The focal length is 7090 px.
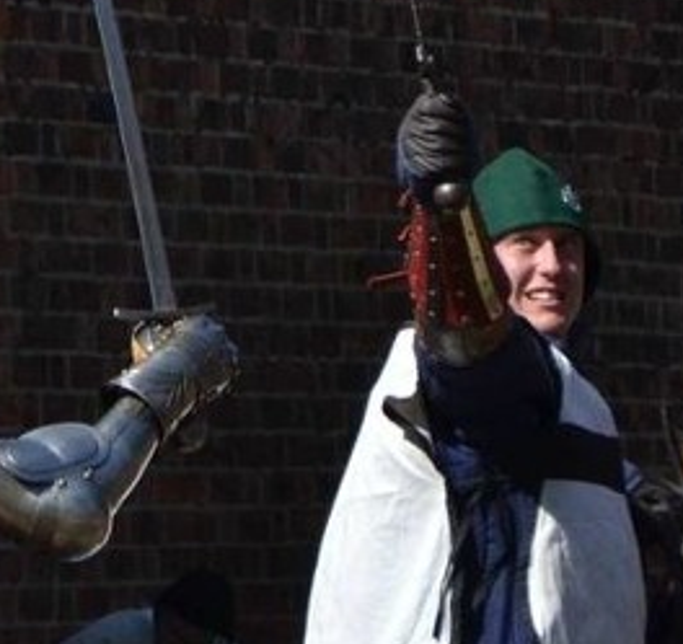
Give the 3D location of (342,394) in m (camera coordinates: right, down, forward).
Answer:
(0.00, 0.22, 21.16)

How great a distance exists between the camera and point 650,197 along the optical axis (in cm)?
2333

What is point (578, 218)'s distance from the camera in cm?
1147

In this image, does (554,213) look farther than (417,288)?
Yes

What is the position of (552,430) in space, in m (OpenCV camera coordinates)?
(0.30, 0.15, 10.12)

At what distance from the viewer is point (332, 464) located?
21.0m

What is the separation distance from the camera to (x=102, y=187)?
19.6m

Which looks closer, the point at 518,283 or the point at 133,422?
the point at 133,422

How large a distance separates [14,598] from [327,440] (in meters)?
2.17

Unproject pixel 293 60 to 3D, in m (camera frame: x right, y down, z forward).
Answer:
(-0.14, -0.77, 20.85)

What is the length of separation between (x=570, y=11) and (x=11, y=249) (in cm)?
408

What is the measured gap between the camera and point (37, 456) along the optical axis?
358 inches

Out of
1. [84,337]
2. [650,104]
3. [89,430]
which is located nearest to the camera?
[89,430]

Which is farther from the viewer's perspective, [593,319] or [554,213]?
[593,319]

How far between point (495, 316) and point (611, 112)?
1344 centimetres

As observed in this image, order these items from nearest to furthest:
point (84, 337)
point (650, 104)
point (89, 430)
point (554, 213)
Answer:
1. point (89, 430)
2. point (554, 213)
3. point (84, 337)
4. point (650, 104)

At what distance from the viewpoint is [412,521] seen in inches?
400

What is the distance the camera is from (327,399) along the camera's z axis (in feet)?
69.1

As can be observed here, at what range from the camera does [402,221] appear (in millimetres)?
21262

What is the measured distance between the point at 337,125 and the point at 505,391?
11275 millimetres

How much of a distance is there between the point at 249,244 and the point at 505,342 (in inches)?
426

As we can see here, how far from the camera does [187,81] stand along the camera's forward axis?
20.3 meters

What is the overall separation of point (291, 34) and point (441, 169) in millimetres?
11366
